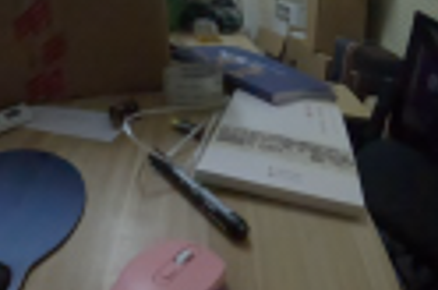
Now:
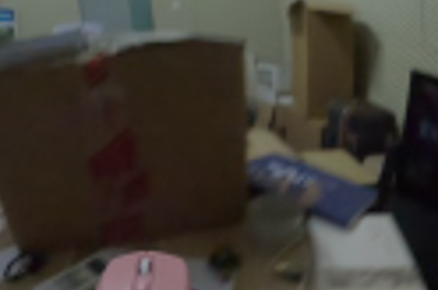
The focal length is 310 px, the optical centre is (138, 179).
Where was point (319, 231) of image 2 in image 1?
[239, 101]
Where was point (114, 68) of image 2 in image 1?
out of view
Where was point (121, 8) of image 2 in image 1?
out of view
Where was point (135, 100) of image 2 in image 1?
out of view
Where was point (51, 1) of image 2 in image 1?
out of view
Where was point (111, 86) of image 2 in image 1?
out of view
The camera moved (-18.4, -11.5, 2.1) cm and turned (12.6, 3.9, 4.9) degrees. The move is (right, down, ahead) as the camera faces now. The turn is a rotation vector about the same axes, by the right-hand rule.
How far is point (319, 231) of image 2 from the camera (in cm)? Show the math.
Same point in image 1: (239, 101)
Lens distortion: too large to triangulate
Estimated depth ≈ 43.8 cm
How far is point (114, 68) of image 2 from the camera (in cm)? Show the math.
Same point in image 1: out of view, so can't triangulate
Estimated depth ≈ 40.1 cm
